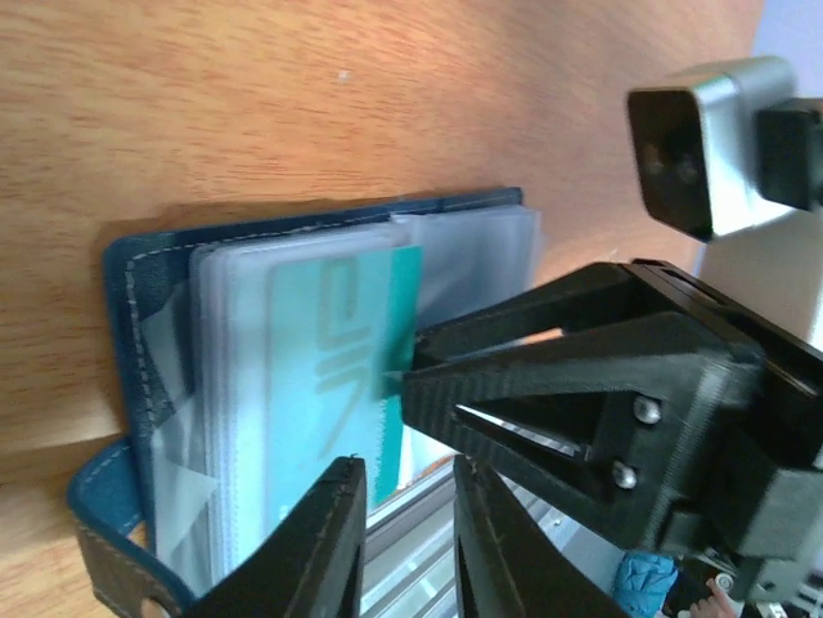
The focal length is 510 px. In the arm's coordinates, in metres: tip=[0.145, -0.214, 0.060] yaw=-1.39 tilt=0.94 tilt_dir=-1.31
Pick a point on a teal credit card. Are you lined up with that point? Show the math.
Teal credit card: at (341, 312)
Spot straight below the gripper: (274, 411)
Offset right in the image ~ 0.022 m
Offset up in the image ~ 0.017 m
Image right, in the arm's axes = (cos(yaw), sin(yaw)) = (cos(-1.39), sin(-1.39)) = (0.180, -0.984)
Image up, in the arm's axes = (-sin(yaw), cos(yaw)) = (0.984, 0.180)
Move = offset right * image right + offset up * image up = 0.022 * (0.180, -0.984) + 0.017 * (0.984, 0.180) = (0.021, -0.019) m
Goal = tip + move = (0.145, -0.214) + (0.021, -0.019) = (0.166, -0.233) m
Length of the move = sqrt(0.021**2 + (-0.019)**2) = 0.028 m
Lined up (within 0.02 m)? 0.028 >= 0.02, so no
